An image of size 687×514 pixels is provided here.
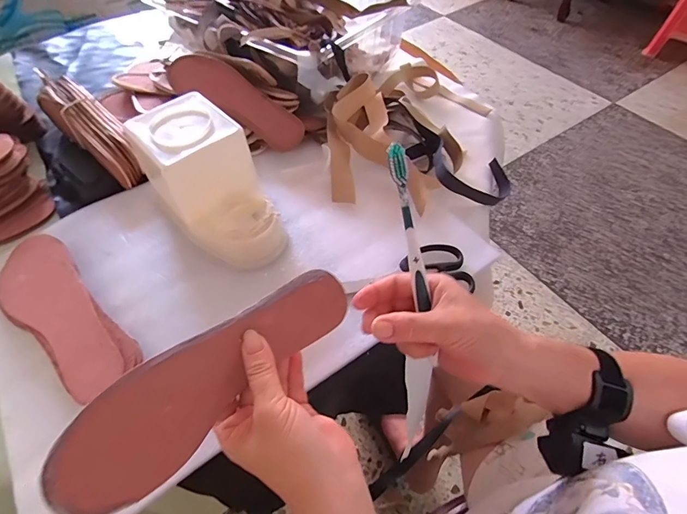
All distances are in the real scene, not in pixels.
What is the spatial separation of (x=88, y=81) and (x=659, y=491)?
0.934 meters

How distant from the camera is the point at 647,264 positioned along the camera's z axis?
1.271 meters

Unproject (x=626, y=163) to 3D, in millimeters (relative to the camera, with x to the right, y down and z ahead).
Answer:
(1059, -352, 1532)

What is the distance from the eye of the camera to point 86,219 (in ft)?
1.648

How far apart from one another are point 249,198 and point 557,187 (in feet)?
4.393

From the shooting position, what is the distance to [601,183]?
148.1 centimetres

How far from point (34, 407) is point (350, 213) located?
14.64 inches

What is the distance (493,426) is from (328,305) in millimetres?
365

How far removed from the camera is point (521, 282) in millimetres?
1251

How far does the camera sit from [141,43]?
0.824 metres

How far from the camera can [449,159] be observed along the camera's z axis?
577 millimetres

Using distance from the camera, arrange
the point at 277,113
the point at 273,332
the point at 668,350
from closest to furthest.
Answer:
the point at 273,332 → the point at 277,113 → the point at 668,350

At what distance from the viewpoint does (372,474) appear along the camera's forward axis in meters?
0.951

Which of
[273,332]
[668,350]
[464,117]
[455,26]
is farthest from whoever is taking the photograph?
[455,26]

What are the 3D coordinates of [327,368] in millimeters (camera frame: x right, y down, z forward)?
(-16, 108, 395)

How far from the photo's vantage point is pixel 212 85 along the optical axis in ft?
1.874

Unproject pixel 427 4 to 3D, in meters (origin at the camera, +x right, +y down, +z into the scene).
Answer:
(0.465, -1.394, 2.256)

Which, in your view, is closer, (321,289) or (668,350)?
(321,289)

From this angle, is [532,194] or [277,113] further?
[532,194]

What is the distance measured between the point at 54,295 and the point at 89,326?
6.0cm

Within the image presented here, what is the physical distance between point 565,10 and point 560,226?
1.474 metres

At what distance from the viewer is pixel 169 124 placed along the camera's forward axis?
0.443 metres

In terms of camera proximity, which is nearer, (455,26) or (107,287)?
(107,287)
